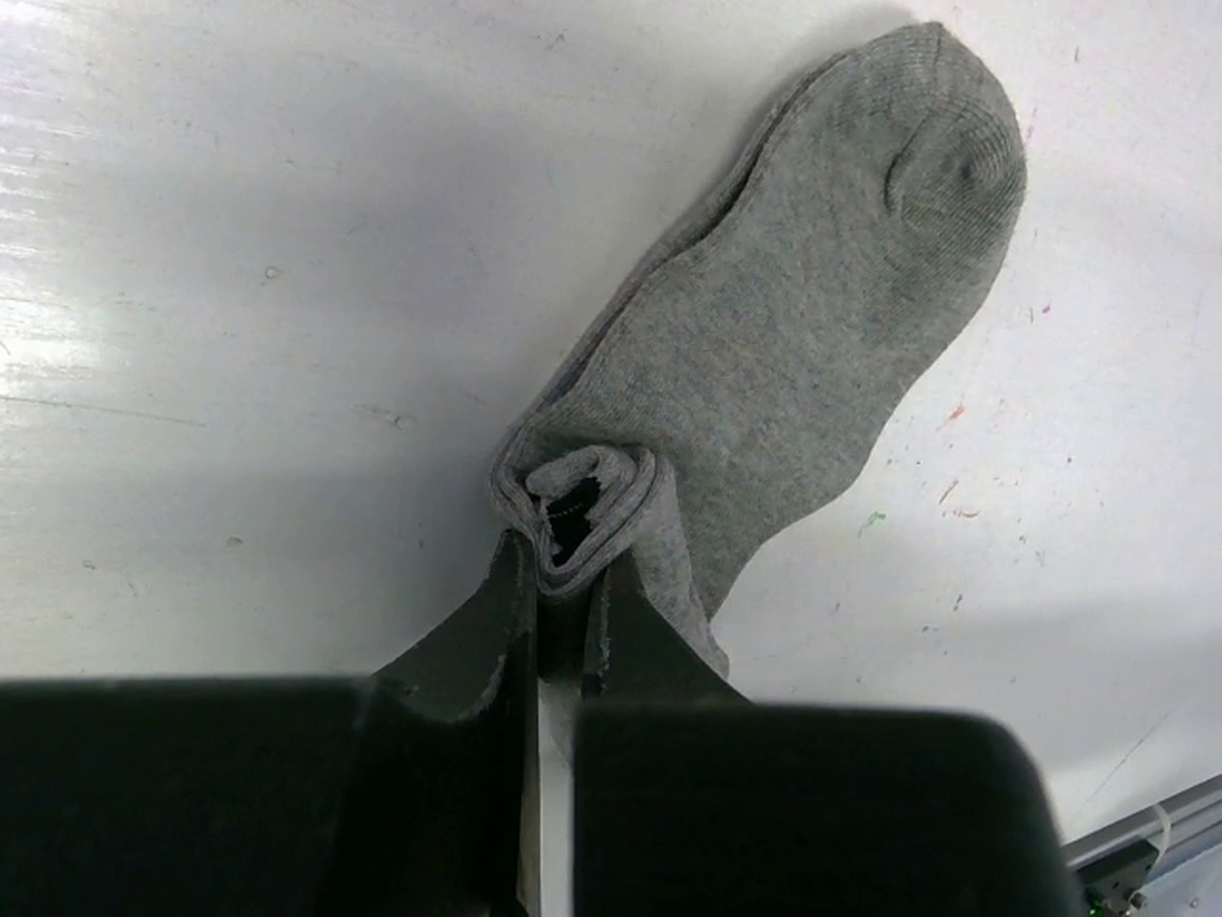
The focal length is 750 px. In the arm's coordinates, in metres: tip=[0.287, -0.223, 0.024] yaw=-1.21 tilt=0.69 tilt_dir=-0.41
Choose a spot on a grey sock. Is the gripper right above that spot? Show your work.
Grey sock: pixel (728, 396)
Where the gripper would land: (542, 517)
Offset right in the picture ≈ 0.043 m
Offset up in the picture ≈ 0.023 m
Picture right, in the arm's axes = (cos(yaw), sin(yaw)) = (cos(-1.21), sin(-1.21)) = (0.353, -0.936)
Picture up, in the arm's axes = (-sin(yaw), cos(yaw)) = (0.936, 0.353)
Move = offset right × picture right + offset up × picture up = 0.043 × (0.353, -0.936) + 0.023 × (0.936, 0.353) = (0.037, -0.032) m
New position = tip + move = (0.287, -0.223) + (0.037, -0.032) = (0.324, -0.255) m
Length of the move = √(0.037² + (-0.032)²) = 0.049 m
Lined up (within 0.02 m)? 0.049 ≥ 0.02, so no
